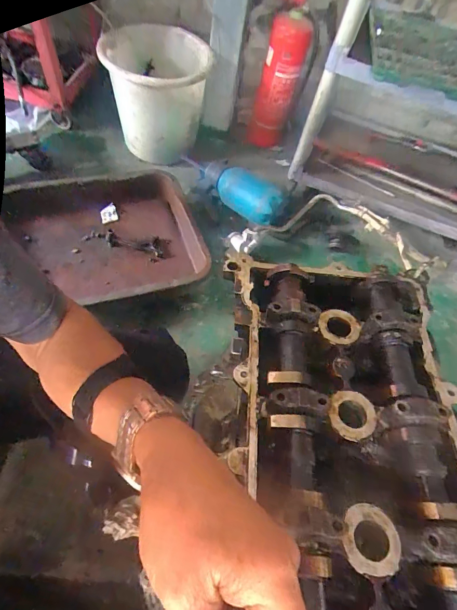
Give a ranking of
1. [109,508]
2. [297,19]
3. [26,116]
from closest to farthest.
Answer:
[109,508] < [297,19] < [26,116]

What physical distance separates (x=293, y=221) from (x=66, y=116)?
820mm

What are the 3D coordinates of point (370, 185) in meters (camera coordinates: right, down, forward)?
(0.455, -0.381, 1.121)

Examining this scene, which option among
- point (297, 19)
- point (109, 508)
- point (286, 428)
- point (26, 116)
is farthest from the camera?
point (26, 116)

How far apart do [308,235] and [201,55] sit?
2.051 ft

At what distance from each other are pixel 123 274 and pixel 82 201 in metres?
0.246

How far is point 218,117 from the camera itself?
1.213 meters

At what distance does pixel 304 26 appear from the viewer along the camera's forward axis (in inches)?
38.48

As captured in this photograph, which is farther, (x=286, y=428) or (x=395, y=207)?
(x=395, y=207)

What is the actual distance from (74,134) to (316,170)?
821 millimetres

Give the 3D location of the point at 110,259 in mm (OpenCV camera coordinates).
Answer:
(-364, -142, 1084)

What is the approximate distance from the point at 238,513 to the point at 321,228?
3.603ft

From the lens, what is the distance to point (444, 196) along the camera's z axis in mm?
1122

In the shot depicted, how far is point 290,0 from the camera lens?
2.865 feet

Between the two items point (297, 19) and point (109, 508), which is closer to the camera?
point (109, 508)

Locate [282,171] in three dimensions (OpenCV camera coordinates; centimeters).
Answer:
(18.4, -45.8, 120.0)

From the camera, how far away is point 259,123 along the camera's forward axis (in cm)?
158.1

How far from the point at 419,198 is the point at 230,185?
60.2cm

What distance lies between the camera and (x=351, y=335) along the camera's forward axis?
0.337m

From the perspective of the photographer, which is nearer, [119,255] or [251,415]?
[251,415]

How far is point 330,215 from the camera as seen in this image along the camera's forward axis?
1148mm

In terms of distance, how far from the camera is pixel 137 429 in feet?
0.709

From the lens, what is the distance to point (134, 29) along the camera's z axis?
1.014m
